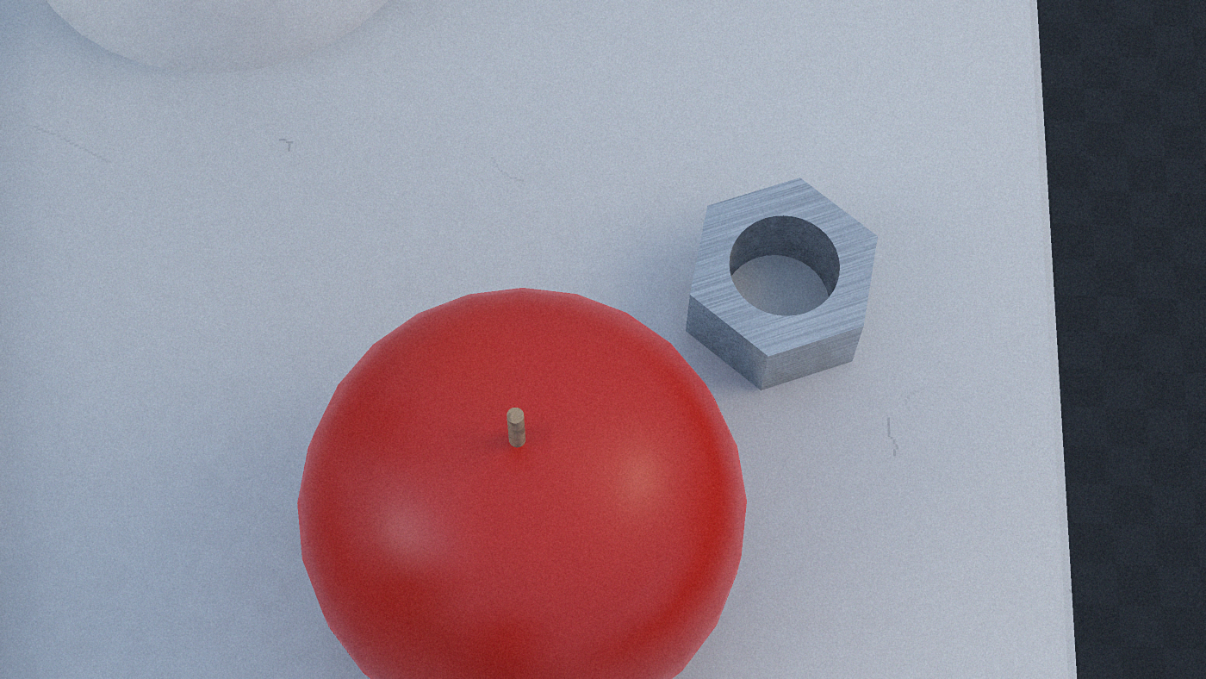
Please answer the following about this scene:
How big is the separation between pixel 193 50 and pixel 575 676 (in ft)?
0.526

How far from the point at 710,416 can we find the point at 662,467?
18 mm

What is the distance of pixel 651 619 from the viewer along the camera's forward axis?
1.012 feet

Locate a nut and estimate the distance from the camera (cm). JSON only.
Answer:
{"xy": [798, 237], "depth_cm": 38.3}

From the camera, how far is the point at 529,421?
30.5 cm

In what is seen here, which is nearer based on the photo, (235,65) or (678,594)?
(678,594)

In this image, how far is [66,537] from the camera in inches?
14.47

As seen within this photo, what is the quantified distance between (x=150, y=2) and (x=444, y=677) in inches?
5.92

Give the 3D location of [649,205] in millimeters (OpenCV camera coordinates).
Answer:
(9, -26, 395)

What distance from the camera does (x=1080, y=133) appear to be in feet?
3.579

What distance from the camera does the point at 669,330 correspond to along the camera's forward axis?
1.263 feet

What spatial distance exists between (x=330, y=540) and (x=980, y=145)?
162 millimetres

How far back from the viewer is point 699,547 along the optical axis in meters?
0.312

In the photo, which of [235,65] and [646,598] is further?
[235,65]

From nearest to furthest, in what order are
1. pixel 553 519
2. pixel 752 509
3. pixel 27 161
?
pixel 553 519
pixel 752 509
pixel 27 161

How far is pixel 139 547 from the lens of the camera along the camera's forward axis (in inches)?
14.45

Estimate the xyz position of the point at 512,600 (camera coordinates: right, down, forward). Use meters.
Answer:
(-0.013, 0.039, 0.300)

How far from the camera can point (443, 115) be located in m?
0.403
